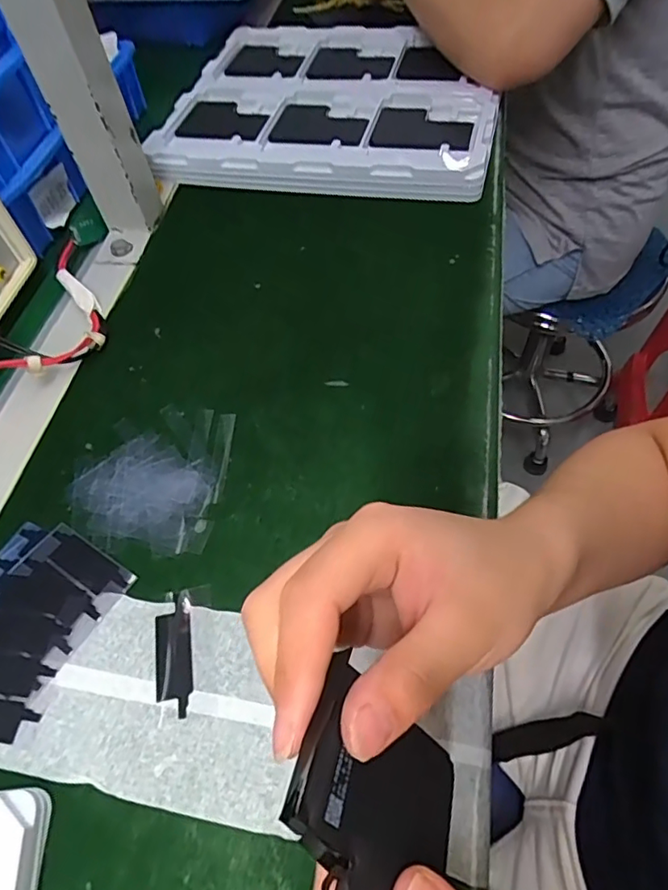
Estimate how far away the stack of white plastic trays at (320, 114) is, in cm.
55.9
